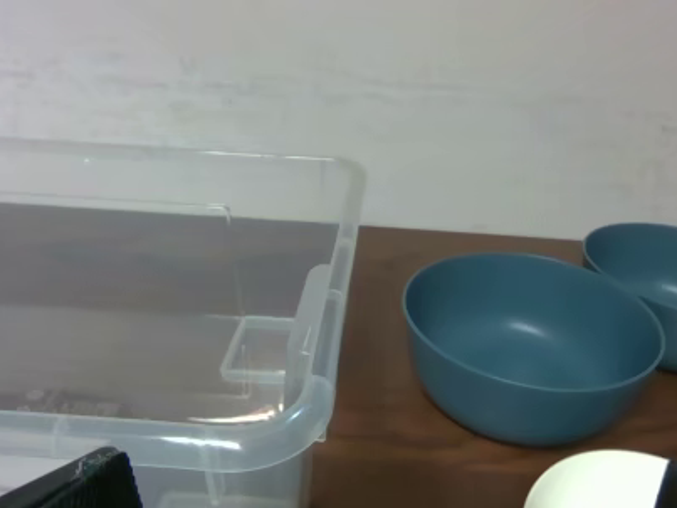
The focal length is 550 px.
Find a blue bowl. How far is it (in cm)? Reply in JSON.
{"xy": [536, 342], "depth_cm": 42.6}
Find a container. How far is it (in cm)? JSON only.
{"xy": [103, 283], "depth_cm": 41.7}
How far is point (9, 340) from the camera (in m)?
0.389
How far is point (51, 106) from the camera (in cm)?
55.1
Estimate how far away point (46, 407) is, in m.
0.331
